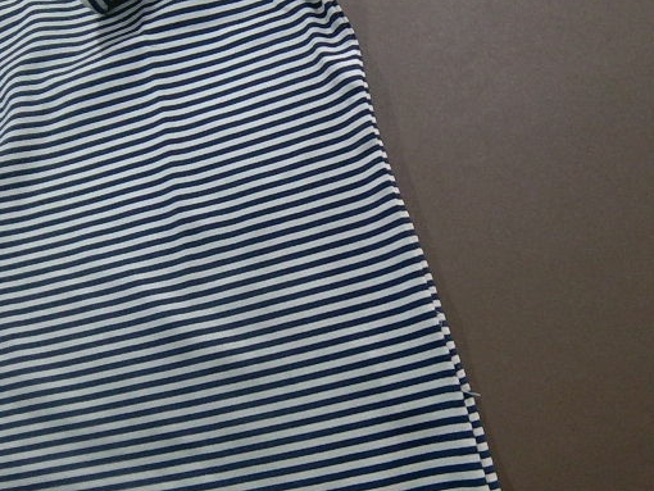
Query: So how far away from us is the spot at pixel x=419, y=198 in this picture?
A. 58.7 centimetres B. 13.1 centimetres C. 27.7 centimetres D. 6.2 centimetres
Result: C
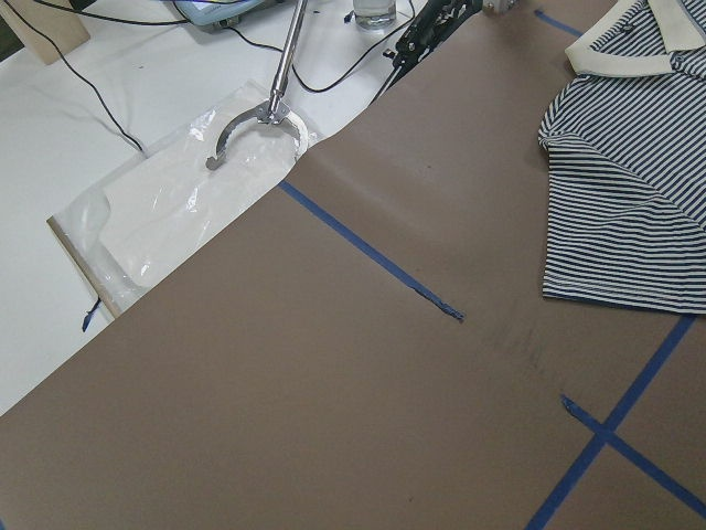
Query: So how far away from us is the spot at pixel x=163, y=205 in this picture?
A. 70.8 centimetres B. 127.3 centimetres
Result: A
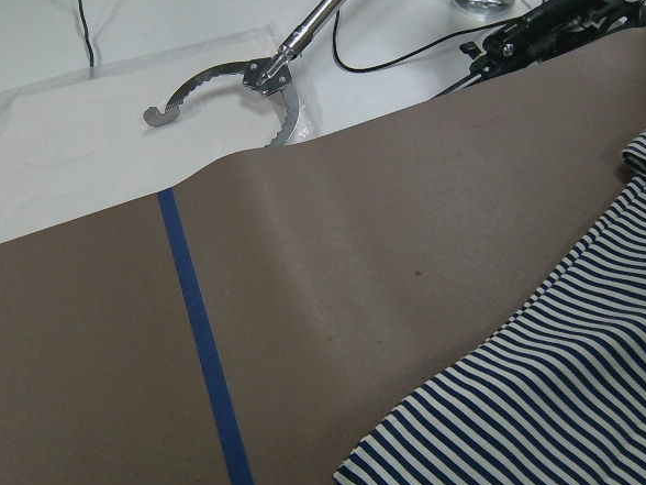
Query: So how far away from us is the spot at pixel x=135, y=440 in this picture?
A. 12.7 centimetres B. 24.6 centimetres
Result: B
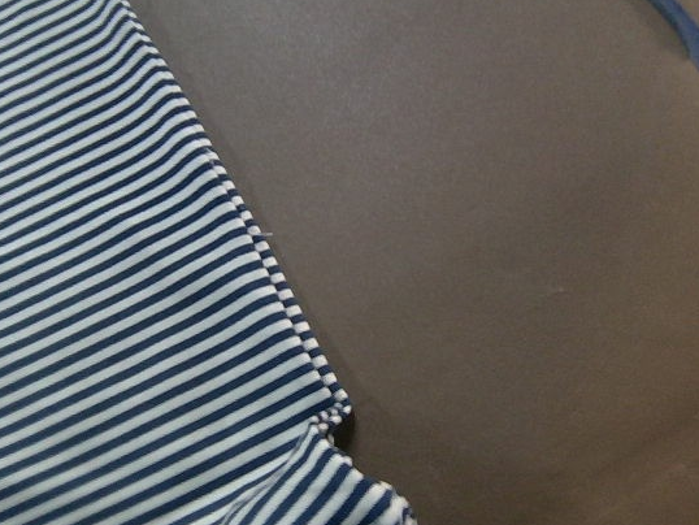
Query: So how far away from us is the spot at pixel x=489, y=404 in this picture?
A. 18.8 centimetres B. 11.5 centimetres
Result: A
